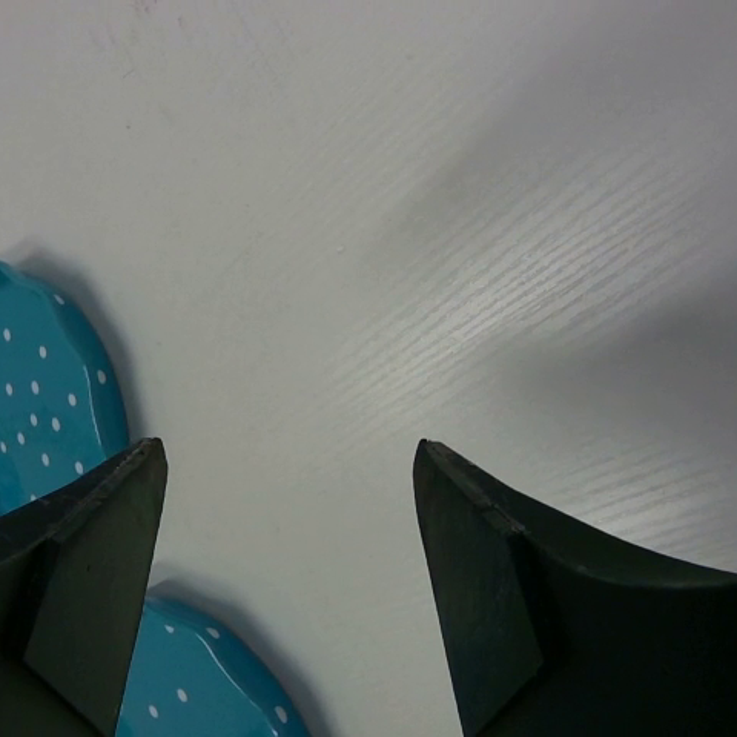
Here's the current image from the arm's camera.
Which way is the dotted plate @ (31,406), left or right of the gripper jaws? I'm going with left.
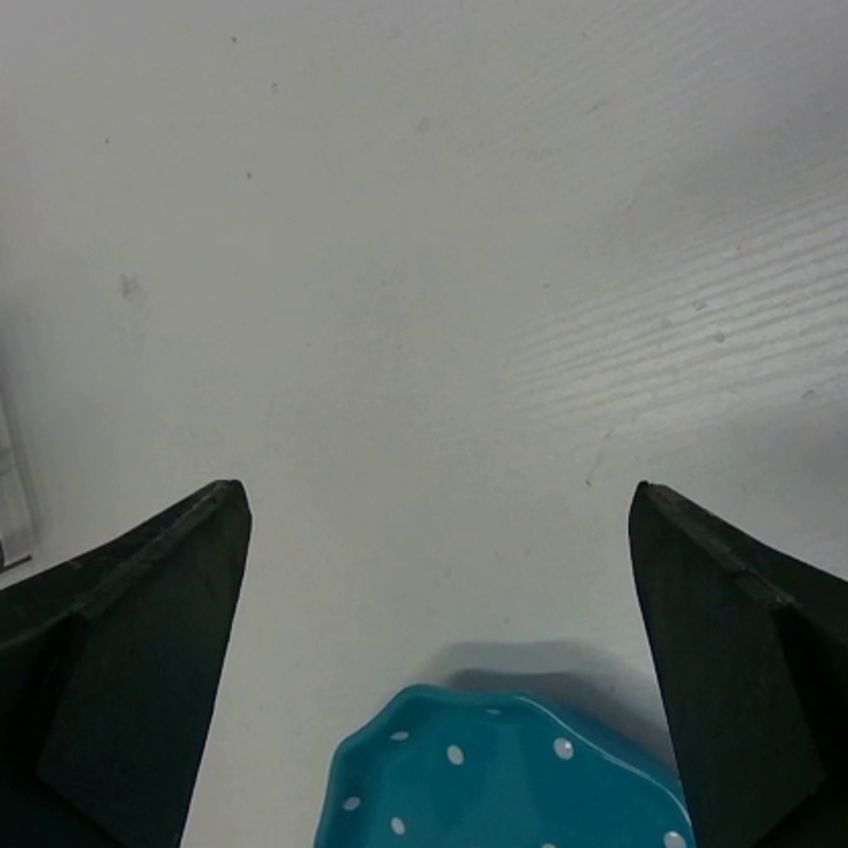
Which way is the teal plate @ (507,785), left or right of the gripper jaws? I'm going with right.
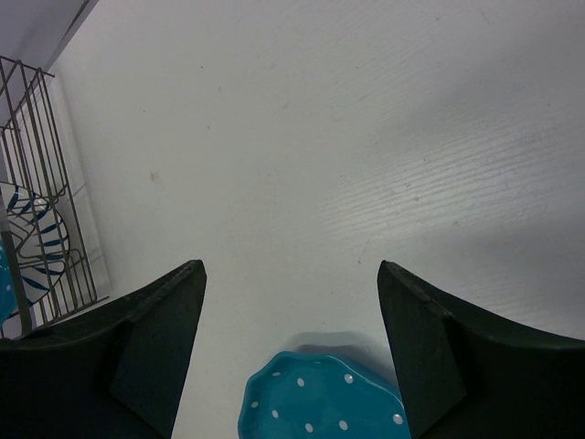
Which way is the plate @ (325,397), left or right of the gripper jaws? I'm going with right.
